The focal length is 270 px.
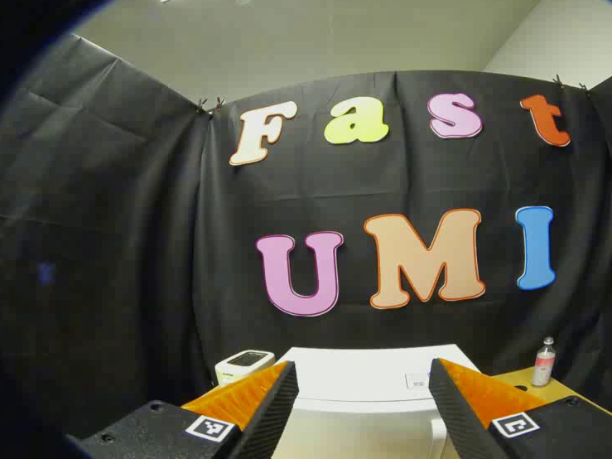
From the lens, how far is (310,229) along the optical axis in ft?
2.655

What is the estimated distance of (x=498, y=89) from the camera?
0.679 metres

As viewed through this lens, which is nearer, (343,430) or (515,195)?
(343,430)

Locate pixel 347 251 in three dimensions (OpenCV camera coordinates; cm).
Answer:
(11.9, 7.2, 75.6)

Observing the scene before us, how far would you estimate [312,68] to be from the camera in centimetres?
121.4

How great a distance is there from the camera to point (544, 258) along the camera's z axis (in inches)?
21.35

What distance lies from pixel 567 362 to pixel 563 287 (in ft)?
1.057

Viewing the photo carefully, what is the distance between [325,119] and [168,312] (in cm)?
94.1

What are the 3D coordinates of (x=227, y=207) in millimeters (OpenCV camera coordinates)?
(-287, -92, 929)

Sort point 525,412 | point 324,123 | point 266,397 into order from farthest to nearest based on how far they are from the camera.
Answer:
point 324,123
point 266,397
point 525,412

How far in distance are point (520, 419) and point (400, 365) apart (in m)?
0.426

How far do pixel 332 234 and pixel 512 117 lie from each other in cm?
80.2

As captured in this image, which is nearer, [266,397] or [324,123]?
[266,397]

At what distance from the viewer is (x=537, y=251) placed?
0.554m

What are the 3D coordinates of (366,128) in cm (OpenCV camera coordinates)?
(18.7, -38.9, 81.8)

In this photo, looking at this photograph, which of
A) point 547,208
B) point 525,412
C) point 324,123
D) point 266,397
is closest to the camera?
point 525,412

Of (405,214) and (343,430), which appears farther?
(405,214)

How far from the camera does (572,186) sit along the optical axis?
1.744 feet

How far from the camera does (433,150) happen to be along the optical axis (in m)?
0.722

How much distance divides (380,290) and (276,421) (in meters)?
0.650

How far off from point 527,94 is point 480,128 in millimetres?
358

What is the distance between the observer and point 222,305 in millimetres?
870

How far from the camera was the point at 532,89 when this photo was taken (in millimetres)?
629
